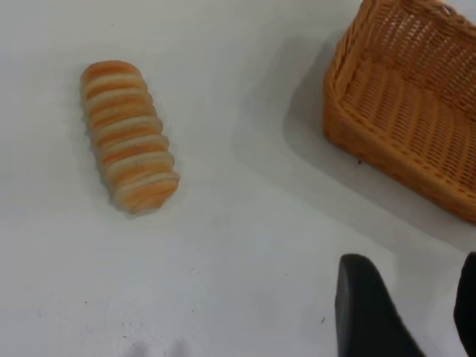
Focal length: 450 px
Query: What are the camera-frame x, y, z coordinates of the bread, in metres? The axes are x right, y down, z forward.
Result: (-0.091, -0.018, 0.388)
